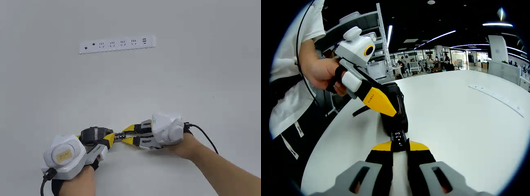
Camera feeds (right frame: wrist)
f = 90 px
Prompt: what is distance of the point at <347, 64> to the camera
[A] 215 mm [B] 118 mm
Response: [B]

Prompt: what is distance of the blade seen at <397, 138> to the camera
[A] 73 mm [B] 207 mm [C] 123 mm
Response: [C]

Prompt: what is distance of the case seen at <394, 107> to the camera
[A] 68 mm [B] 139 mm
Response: [B]

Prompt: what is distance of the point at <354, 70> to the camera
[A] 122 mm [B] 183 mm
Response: [A]

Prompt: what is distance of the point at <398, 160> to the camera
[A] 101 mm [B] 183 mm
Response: [A]

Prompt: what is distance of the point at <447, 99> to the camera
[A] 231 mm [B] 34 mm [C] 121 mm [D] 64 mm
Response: [A]

